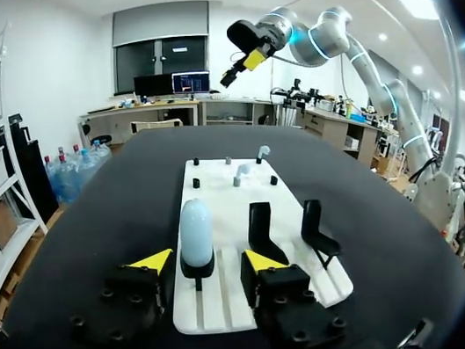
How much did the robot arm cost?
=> I can't tell its cost from a photo.
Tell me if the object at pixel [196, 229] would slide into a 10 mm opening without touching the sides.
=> no
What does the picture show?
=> A black table in a lab holds a white board with a pale blue rounded object and black holders on it, with black and yellow gripper fingers in front and a robot arm behind.
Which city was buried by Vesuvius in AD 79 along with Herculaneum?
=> Pompeii
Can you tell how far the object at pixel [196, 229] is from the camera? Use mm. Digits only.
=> 125
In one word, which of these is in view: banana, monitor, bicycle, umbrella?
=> Monitor
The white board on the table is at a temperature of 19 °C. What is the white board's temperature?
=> 19 °C
